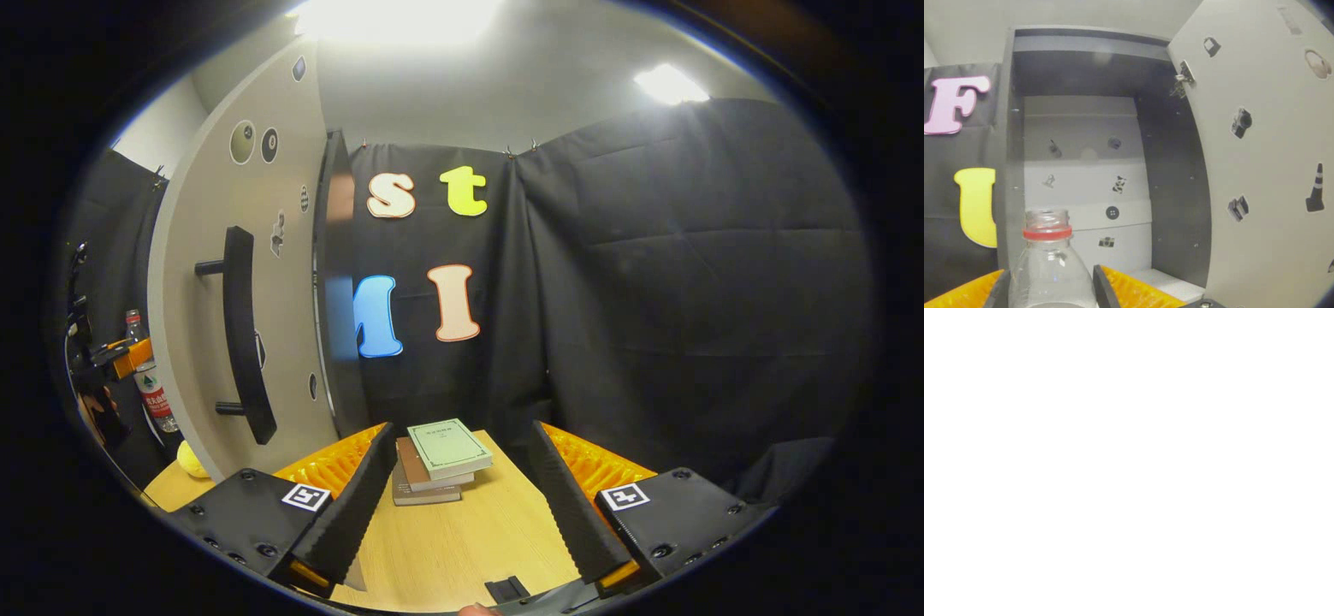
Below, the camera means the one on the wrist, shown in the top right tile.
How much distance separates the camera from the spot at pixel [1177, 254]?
Depth: 485 millimeters.
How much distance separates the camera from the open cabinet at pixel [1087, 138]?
Depth: 646 millimeters.
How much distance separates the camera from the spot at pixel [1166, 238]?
Depth: 550 millimeters.
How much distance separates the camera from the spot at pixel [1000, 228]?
Depth: 243 millimeters.
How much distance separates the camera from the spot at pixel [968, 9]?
Depth: 1200 millimeters.
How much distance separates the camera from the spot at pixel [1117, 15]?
Depth: 1786 millimeters.
